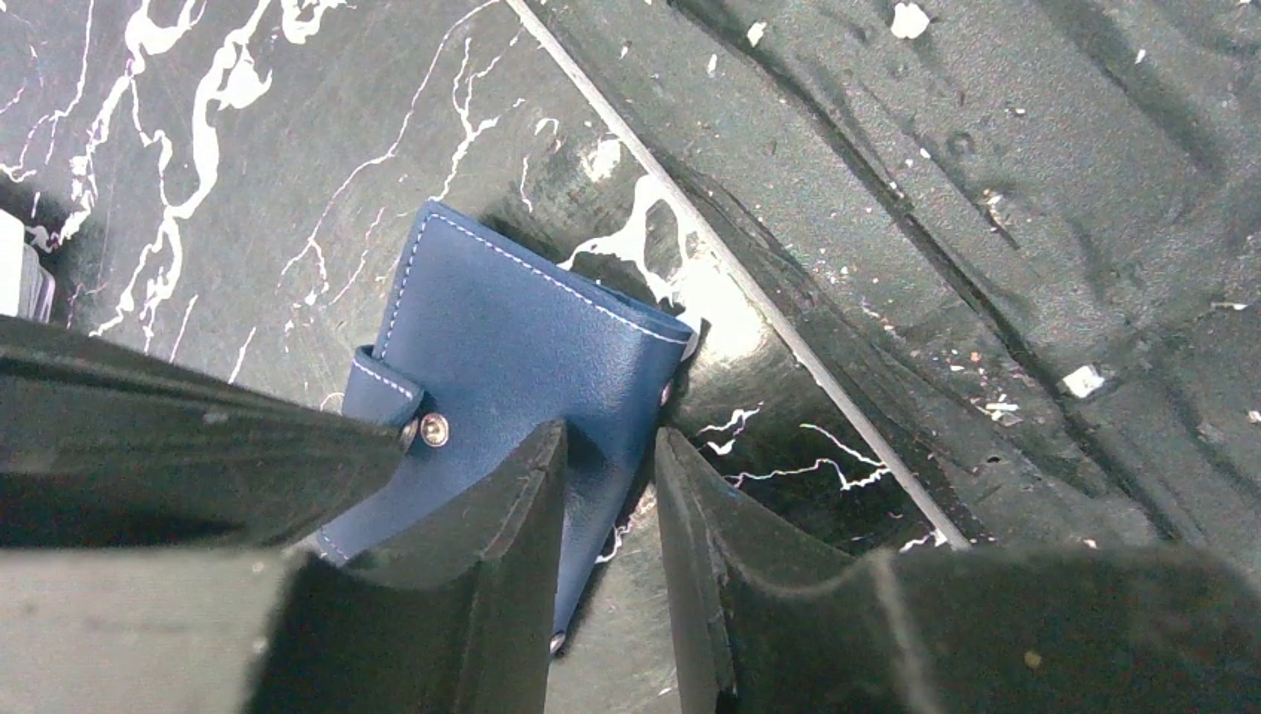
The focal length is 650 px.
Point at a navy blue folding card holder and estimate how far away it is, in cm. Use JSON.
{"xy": [513, 348], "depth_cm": 15.1}
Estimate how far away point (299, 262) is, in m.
0.196
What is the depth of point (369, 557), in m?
0.076
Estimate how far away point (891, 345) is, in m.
0.143
